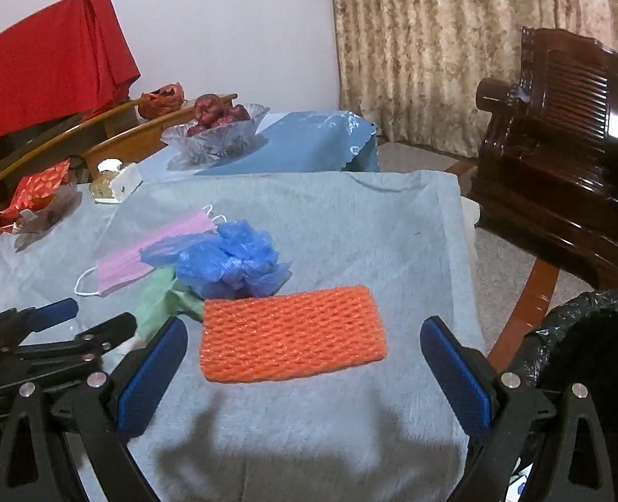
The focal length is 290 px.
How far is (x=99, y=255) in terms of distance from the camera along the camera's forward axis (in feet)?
1.148

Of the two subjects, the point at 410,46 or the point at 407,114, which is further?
the point at 407,114

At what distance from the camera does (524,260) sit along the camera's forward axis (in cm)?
89.0

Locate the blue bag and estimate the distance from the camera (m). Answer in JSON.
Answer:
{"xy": [228, 262], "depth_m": 0.222}

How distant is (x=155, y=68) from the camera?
4.147ft

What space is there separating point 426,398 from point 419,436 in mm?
26

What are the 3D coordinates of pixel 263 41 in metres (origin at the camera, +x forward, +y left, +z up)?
(1.605, 0.318, 1.468)

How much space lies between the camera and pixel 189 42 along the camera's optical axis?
1314 mm

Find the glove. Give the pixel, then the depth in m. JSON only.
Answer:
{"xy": [158, 303], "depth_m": 0.215}

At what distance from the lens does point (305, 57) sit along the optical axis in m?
1.868

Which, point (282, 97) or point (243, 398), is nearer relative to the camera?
point (243, 398)

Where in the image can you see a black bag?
[607,342]

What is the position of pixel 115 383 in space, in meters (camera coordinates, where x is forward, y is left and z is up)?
(0.063, 0.056, -0.039)

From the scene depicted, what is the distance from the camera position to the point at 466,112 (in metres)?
1.550

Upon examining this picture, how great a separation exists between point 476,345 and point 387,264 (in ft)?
0.389

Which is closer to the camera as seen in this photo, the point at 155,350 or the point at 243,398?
the point at 155,350

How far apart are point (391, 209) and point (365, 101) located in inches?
84.48

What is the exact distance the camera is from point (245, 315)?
0.207 meters

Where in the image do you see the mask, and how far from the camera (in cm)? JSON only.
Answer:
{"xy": [125, 266], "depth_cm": 31.3}

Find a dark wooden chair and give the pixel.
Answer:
(576, 145)

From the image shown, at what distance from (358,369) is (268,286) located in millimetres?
102

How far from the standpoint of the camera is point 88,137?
992mm

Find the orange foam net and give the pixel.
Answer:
[294, 336]
